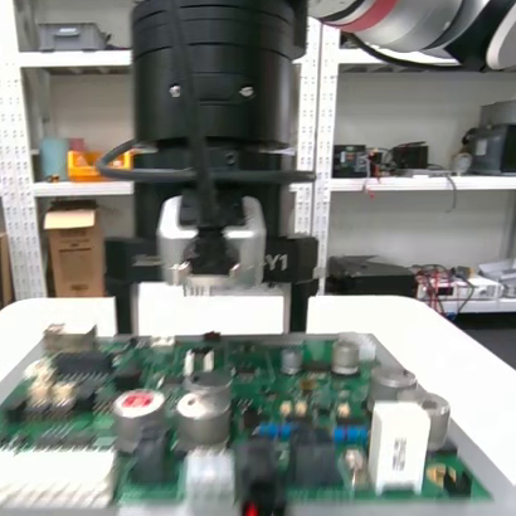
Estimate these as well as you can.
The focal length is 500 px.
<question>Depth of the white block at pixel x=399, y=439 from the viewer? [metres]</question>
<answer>Somewhere near 0.162 m.</answer>
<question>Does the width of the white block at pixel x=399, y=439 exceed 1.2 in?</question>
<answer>no</answer>
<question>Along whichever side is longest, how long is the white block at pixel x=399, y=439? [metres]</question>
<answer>around 0.028 m</answer>
